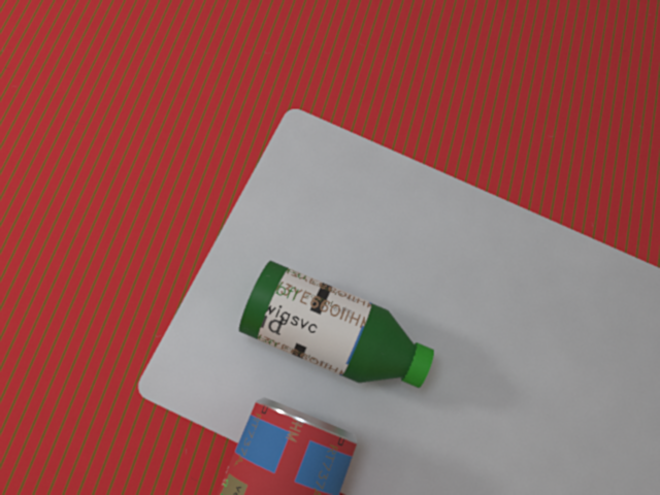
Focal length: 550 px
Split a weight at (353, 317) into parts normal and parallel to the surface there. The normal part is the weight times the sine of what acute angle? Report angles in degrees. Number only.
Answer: 72
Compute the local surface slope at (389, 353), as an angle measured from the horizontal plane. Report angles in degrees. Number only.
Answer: 32
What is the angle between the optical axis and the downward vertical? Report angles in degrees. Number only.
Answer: 17
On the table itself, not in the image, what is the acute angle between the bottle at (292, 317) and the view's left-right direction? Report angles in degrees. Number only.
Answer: 23
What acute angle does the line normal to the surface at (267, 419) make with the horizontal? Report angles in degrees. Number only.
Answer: 48
